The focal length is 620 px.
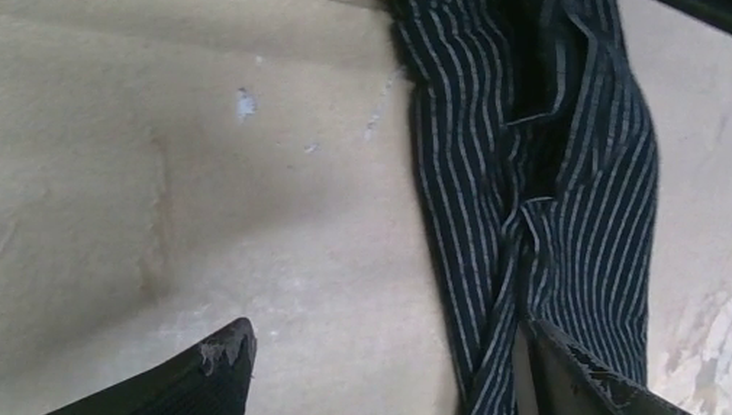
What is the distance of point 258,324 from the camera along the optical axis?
0.183 m

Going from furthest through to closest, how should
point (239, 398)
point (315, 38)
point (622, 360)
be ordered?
point (622, 360), point (315, 38), point (239, 398)

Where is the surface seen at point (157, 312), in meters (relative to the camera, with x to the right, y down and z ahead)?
(-0.054, 0.027, 0.167)

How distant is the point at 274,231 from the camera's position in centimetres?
18.1

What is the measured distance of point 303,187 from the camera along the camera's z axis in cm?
18.4

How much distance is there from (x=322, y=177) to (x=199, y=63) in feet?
0.153

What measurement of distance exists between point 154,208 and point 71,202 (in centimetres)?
1.9

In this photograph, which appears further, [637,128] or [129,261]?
[637,128]

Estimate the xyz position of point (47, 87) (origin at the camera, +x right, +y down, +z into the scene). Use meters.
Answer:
(-0.070, -0.026, 0.145)

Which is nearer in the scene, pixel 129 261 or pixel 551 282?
pixel 129 261

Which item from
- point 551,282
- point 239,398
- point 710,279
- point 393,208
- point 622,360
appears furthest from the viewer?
point 710,279

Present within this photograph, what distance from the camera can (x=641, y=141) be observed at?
0.245 m

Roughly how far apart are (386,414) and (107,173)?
0.121 meters

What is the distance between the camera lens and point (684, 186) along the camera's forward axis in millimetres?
298

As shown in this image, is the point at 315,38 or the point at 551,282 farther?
the point at 551,282

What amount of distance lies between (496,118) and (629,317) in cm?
12.2

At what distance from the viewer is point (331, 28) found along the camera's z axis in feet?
0.591

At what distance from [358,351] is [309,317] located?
2.4cm

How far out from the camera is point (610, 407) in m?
0.089

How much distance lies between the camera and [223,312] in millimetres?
177

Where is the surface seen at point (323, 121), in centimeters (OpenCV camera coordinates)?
(-1.2, -2.5, 18.4)

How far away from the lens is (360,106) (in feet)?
0.622

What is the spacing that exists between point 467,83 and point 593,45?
56 millimetres
